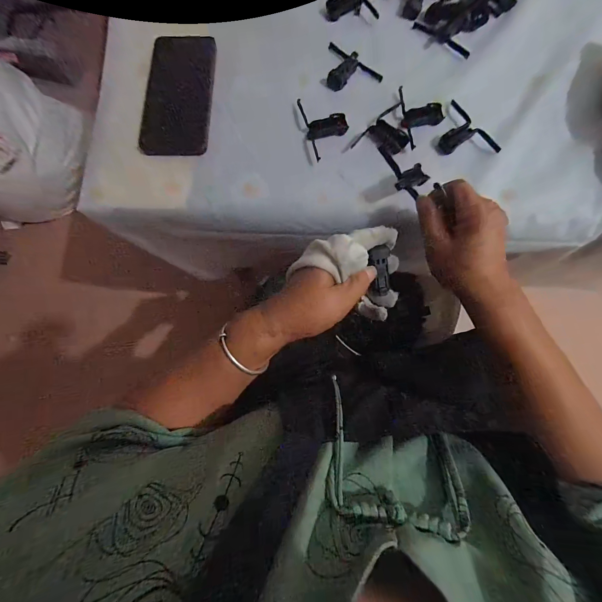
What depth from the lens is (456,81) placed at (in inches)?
14.07

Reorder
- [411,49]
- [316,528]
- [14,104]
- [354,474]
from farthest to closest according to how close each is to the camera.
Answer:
[14,104] → [411,49] → [354,474] → [316,528]

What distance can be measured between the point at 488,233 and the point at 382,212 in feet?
0.38

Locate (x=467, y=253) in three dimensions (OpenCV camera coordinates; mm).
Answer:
(149, -42, 256)

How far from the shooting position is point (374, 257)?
273mm

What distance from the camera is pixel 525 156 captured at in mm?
333

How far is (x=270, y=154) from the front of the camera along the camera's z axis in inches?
13.29

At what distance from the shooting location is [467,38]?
1.245 feet

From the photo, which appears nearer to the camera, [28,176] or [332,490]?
[332,490]

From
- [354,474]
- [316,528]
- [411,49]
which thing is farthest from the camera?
[411,49]

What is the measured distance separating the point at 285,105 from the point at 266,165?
0.290 ft

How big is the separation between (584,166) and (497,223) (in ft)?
0.65

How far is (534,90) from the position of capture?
0.36 meters

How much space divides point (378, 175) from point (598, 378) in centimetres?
77.4

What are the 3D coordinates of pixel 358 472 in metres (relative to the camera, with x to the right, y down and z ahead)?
(0.041, 0.124, 0.207)

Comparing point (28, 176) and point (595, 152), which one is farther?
point (28, 176)

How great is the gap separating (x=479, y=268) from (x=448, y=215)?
0.180 feet

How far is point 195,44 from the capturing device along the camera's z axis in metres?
0.37

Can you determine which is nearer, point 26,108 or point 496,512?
point 496,512

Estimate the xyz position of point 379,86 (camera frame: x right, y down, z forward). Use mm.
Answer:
(98, -266, 356)

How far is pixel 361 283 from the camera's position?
0.26 meters

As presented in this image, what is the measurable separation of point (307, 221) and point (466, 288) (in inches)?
7.19

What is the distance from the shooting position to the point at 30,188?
0.76 metres
